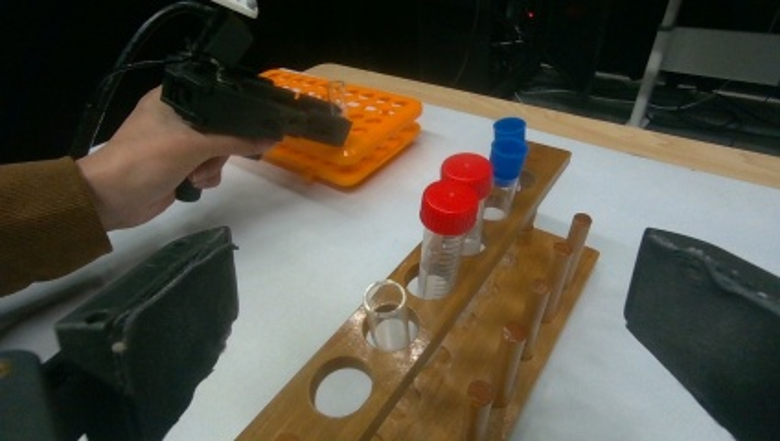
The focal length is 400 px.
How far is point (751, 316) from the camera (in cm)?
6.3
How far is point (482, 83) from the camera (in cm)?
166.3
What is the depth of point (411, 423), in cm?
19.8
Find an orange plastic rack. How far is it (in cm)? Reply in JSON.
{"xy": [383, 113], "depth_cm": 40.5}
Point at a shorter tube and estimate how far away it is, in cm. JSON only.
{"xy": [383, 298], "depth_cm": 16.0}
